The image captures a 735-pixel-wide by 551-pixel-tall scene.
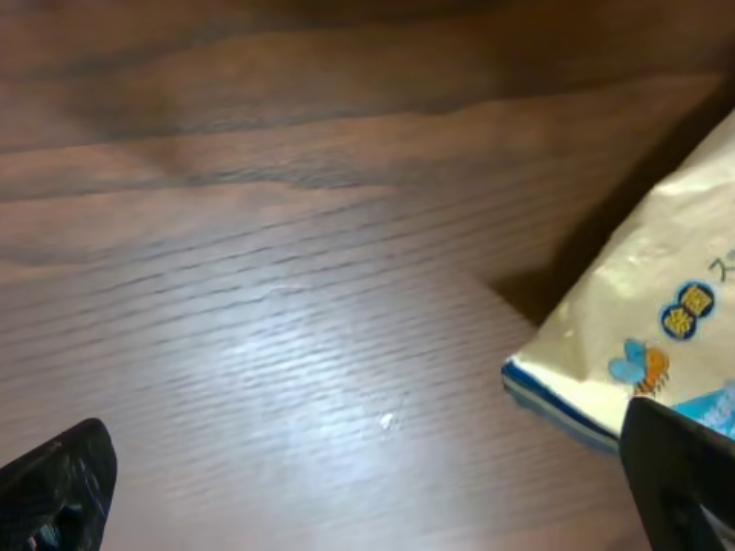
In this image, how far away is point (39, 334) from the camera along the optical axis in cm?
15.8

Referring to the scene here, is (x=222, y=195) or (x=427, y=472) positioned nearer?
(x=222, y=195)

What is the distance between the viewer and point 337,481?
0.199 meters

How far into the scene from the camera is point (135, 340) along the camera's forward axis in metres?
0.164

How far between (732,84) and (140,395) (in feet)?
0.734

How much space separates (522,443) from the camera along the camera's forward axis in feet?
0.673

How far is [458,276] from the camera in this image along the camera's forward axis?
0.566 feet

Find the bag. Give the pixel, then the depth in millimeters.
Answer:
(728, 306), 155 millimeters

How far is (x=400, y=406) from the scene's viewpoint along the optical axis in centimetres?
18.9

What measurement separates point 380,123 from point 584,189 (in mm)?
73

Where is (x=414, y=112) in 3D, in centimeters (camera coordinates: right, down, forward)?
(1.4, -4.9, 15.0)

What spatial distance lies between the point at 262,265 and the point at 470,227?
2.75 inches

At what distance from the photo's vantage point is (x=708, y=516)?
0.079m

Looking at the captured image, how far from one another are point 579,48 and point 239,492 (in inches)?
7.74

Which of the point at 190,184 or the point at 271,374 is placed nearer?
the point at 190,184

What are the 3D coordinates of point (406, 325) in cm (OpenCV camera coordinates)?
(1.4, 1.8, 17.7)

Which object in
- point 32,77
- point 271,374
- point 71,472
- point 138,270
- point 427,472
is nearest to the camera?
point 71,472

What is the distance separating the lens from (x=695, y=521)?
8.1 centimetres
